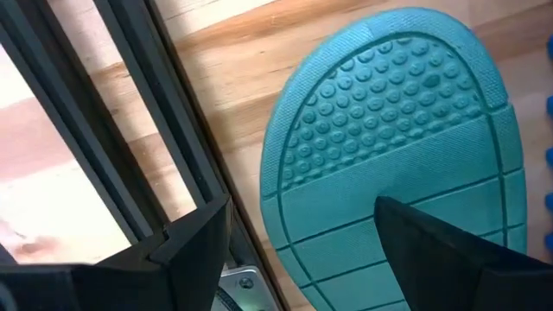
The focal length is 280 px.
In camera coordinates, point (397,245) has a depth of 90 mm.
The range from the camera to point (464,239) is 69 mm.
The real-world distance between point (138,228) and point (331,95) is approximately 151 mm.
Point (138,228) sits 180 mm from the camera.
